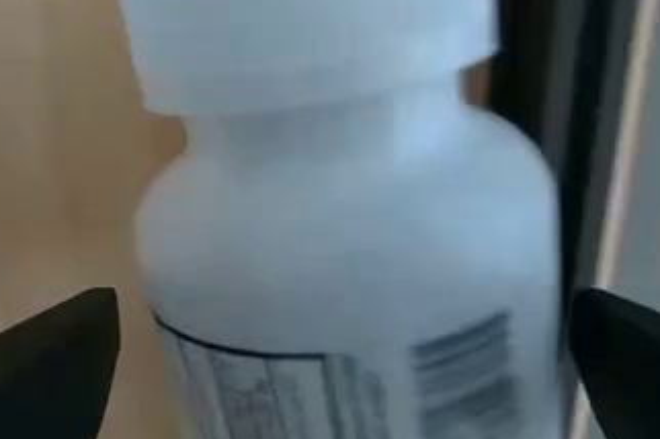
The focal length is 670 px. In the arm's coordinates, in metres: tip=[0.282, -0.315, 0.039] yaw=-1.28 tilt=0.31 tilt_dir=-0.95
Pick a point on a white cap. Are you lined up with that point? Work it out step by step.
White cap: at (328, 19)
Spot straight below the gripper: (354, 313)
Offset right in the image ≈ -0.010 m
Offset up in the image ≈ 0.046 m
Image right, in the arm's axes = (cos(yaw), sin(yaw)) = (cos(-1.28), sin(-1.28)) = (0.287, -0.958)
Image up, in the arm's axes = (-sin(yaw), cos(yaw)) = (0.958, 0.287)
Move = offset right × image right + offset up × image up = -0.010 × (0.287, -0.958) + 0.046 × (0.958, 0.287) = (0.041, 0.023) m
Target = tip + move = (0.282, -0.315) + (0.041, 0.023) = (0.323, -0.292) m
Distance to move = √(0.041² + 0.023²) = 0.047 m
Lined up (within 0.02 m)? 0.047 ≥ 0.02, so no
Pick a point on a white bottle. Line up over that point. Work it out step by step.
White bottle: at (347, 226)
Spot straight below the gripper: (354, 313)
Offset right in the image ≈ -0.008 m
Offset up in the image ≈ 0.020 m
Image right, in the arm's axes = (cos(yaw), sin(yaw)) = (cos(-1.28), sin(-1.28)) = (0.287, -0.958)
Image up, in the arm's axes = (-sin(yaw), cos(yaw)) = (0.958, 0.287)
Move = offset right × image right + offset up × image up = -0.008 × (0.287, -0.958) + 0.020 × (0.958, 0.287) = (0.017, 0.013) m
Target = tip + move = (0.282, -0.315) + (0.017, 0.013) = (0.299, -0.302) m
Distance to move = √(0.017² + 0.013²) = 0.021 m
Lined up before the move (within 0.02 m)? 0.021 ≥ 0.02, so no
